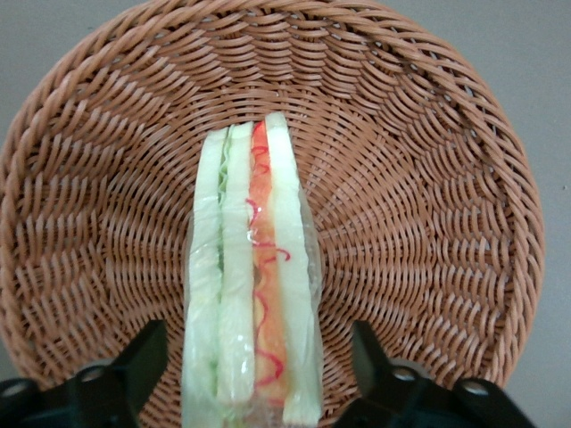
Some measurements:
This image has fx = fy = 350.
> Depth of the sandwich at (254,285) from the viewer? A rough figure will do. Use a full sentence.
The camera is separated from the sandwich at (254,285) by 13 centimetres.
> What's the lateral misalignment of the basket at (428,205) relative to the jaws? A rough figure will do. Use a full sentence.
Seen from the wrist camera, the basket at (428,205) is offset from the fingertips by 10 centimetres right.
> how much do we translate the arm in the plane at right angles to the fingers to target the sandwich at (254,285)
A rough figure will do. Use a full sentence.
Centering the claw on the sandwich at (254,285) means moving it 0 centimetres left and 3 centimetres up.
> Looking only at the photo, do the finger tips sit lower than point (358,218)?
Yes.
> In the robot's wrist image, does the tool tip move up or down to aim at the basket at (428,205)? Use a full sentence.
As shown by the wrist cam, the gripper reaches the basket at (428,205) in aim by moving up.
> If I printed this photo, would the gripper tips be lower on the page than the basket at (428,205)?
Yes.
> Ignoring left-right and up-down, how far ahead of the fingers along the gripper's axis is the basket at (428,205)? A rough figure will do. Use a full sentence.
The basket at (428,205) lies ahead of the gripper tips, along the gripper axis, by 7 centimetres.
